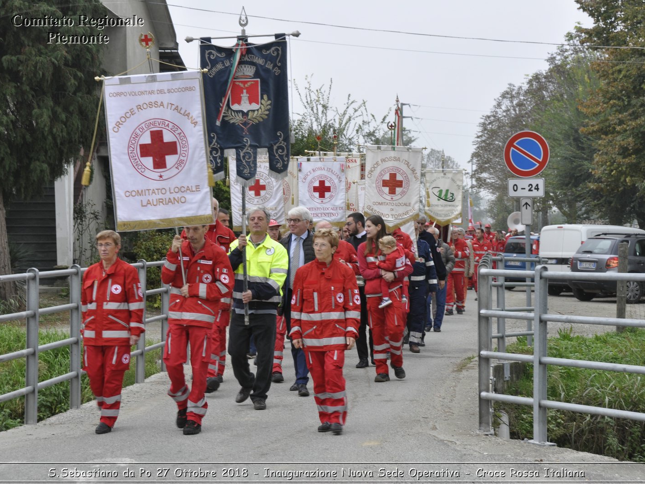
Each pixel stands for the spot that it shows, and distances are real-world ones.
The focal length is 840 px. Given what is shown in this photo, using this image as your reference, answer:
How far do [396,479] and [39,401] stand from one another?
510 centimetres

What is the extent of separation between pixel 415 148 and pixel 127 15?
12361 millimetres

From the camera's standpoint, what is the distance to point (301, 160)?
57.0 ft

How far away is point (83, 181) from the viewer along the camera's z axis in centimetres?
720

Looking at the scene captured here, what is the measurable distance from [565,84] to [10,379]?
1788 inches

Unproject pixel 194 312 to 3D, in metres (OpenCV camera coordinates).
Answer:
(-1.11, 0.61, 7.27)

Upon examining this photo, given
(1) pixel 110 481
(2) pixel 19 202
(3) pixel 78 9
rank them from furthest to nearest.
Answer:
(2) pixel 19 202
(3) pixel 78 9
(1) pixel 110 481

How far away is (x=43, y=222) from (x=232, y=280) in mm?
16288

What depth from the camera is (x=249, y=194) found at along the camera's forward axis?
16.6 metres

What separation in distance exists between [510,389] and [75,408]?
15.9 feet

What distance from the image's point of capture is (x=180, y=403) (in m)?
7.41

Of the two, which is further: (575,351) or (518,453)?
(575,351)

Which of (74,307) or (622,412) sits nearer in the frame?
(622,412)

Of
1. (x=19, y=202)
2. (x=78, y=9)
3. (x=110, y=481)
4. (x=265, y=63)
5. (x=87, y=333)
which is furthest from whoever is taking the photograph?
(x=19, y=202)

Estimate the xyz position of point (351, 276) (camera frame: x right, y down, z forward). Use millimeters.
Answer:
(260, 309, 7592)

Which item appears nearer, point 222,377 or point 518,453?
point 518,453

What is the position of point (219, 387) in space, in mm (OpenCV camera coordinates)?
(-1204, 1700, 9797)

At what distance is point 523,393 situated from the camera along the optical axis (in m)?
9.81

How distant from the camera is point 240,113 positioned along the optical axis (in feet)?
30.6

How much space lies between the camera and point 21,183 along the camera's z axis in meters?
16.9

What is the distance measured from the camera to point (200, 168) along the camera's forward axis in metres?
7.51

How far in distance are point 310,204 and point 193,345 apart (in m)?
9.99

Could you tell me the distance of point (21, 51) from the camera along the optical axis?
53.7 feet
